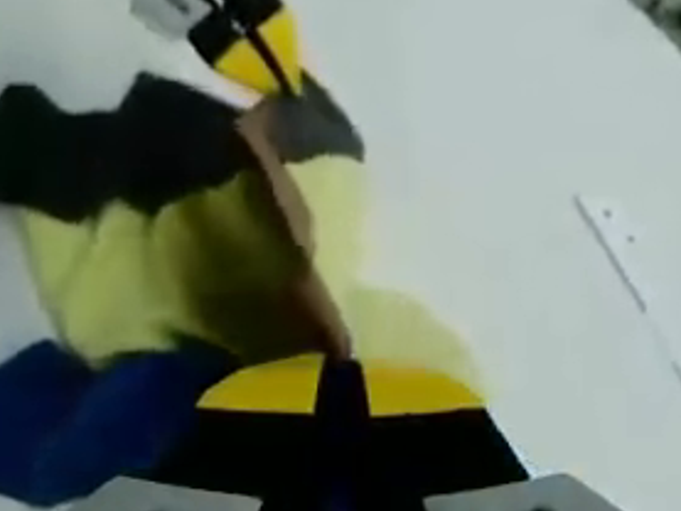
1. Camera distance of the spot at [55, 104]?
Somewhere near 30.5 cm.
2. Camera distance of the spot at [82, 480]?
Somewhere near 20.1 cm.
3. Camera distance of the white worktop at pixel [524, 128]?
Somewhere near 47.5 cm.
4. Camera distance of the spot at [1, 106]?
Somewhere near 27.7 cm.
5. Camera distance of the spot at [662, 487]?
Somewhere near 30.2 cm.
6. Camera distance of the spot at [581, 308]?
Somewhere near 37.2 cm.
